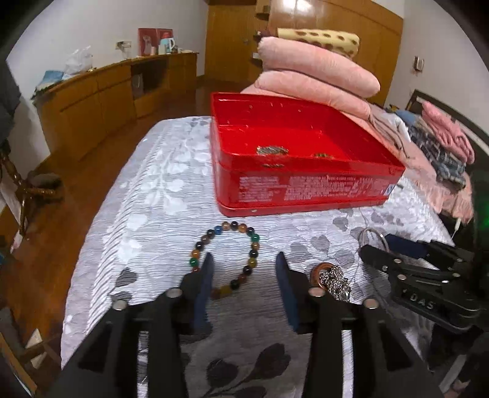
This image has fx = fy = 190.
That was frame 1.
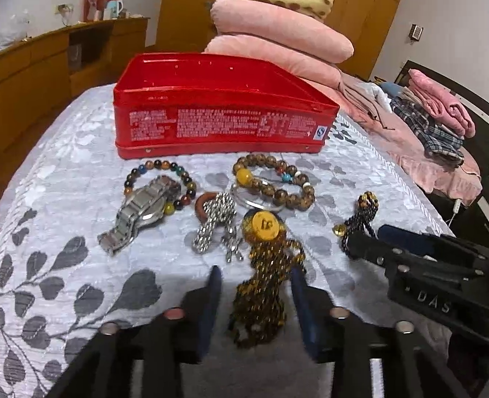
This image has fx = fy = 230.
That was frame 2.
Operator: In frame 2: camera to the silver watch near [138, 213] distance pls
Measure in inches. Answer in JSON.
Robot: {"answer_in": 5.3}
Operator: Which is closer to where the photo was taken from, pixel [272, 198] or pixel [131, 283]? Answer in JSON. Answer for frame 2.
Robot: {"answer": "pixel [131, 283]"}
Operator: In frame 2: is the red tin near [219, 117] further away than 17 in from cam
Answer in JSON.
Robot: {"answer": false}
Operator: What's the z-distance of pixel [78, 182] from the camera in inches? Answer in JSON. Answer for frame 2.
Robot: {"answer_in": 6.3}
